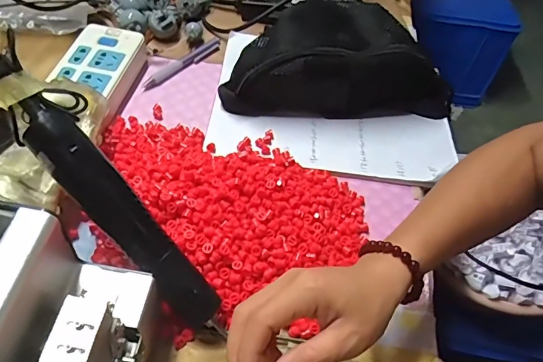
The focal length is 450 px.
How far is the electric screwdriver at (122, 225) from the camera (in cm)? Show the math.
Opposite edges: (23, 100), (212, 318)
True size parallel to the image plane ≈ 22.7 cm
Size in pixels = √((212 - 23)² + (318 - 100)²) = 289 px
Distance from the camera = focal length × true size / size in pixels = 450 × 22.7 / 289 = 35.3 cm
